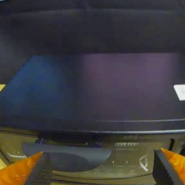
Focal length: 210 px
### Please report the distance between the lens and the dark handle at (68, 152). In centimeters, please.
23.0cm

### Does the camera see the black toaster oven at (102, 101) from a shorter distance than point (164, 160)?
nope

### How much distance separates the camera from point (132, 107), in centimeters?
26.0cm

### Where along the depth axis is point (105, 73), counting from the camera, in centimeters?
33.4cm

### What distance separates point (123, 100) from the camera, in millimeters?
273mm

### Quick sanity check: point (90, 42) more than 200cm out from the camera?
nope

